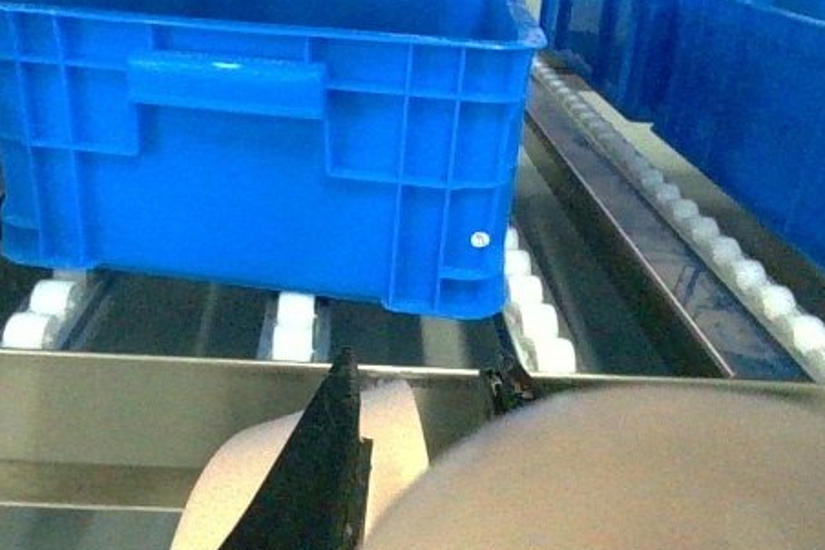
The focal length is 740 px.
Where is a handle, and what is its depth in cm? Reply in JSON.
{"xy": [236, 84], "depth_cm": 36.2}
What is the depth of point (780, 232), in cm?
56.7
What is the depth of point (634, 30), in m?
0.818
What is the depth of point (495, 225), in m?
0.399
